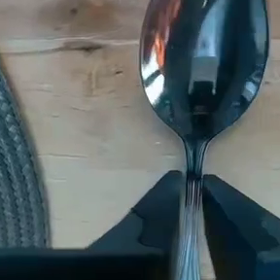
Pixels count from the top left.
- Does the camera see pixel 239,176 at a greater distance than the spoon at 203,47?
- yes
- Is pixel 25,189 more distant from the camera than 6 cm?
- yes
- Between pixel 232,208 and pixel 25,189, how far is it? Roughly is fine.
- around 7 cm
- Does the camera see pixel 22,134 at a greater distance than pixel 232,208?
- yes
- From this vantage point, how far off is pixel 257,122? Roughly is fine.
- around 10 cm
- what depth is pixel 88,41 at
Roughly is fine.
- around 9 cm
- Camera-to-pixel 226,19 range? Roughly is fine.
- around 8 cm
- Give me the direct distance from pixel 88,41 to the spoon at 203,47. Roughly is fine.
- around 3 cm
